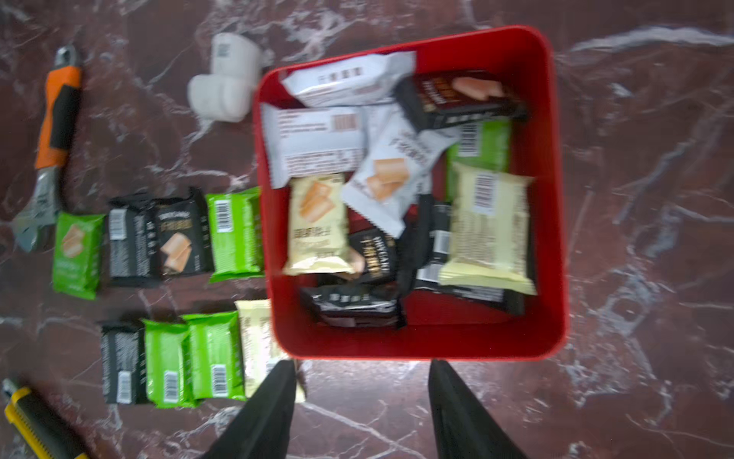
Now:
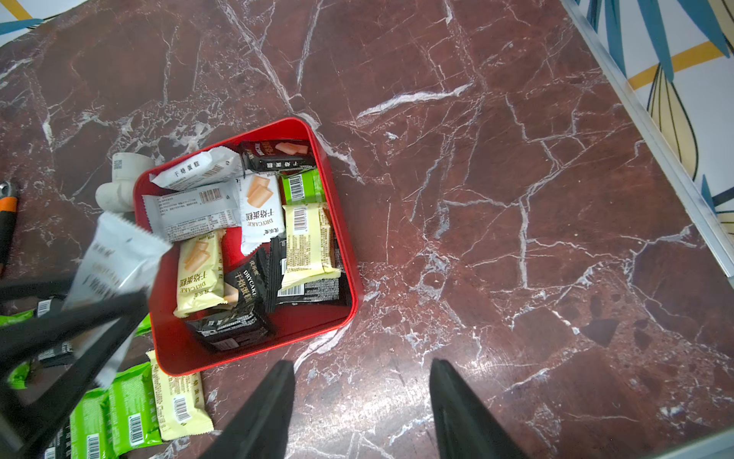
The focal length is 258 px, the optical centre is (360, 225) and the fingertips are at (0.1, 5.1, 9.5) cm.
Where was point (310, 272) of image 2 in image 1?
[489, 272]
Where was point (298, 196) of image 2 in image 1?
[469, 151]
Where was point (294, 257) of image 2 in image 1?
[470, 244]
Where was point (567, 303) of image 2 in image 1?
out of view
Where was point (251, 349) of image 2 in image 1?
[370, 334]
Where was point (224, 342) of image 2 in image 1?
[340, 319]
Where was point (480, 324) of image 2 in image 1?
[677, 381]
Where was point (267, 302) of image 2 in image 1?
[401, 284]
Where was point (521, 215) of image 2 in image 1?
out of view
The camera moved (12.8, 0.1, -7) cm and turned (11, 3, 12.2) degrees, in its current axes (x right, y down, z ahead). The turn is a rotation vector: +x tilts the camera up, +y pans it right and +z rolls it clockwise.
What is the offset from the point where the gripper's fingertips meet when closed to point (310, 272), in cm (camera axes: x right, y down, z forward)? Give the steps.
Same point in image 1: (489, 272)
Lens distortion: small
With the camera's turn undone = (489, 272) rotated by (-11, -3, -12.2) degrees = (490, 295)
Disparity in x = 490 - 310 = 180 px
Pixels from centre = 490 - 360 = 130 px
Depth = (focal length * move right - pixels from centre * move ahead) / disparity = (258 * 12.8 - 130 * (-7)) / 180 = (3302.4 - (-910)) / 180 = 4212.4 / 180 = 23.4 cm
Right of the camera: about -4.5 cm
Down from the camera: about 4.0 cm
Offset = (right, down, depth) - fingertips = (-4.5, 4.0, 23.4) - (0.1, 5.1, 9.5) = (-4.6, -1.1, 13.9) cm
Between the fingers? no
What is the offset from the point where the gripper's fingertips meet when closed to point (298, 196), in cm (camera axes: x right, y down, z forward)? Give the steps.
Same point in image 1: (469, 151)
Lens distortion: small
With the camera's turn undone = (469, 151) rotated by (-11, -3, -12.2) degrees = (437, 185)
Disparity in x = 437 - 298 = 139 px
Pixels from centre = 437 - 360 = 77 px
Depth = (focal length * move right - pixels from centre * move ahead) / disparity = (258 * 12.8 - 77 * (-7)) / 139 = (3302.4 - (-539)) / 139 = 3841.4 / 139 = 27.6 cm
Right of the camera: about -6.6 cm
Down from the camera: about -2.9 cm
Offset = (right, down, depth) - fingertips = (-6.6, -2.9, 27.6) - (0.1, 5.1, 9.5) = (-6.7, -8.0, 18.1) cm
Between the fingers? no
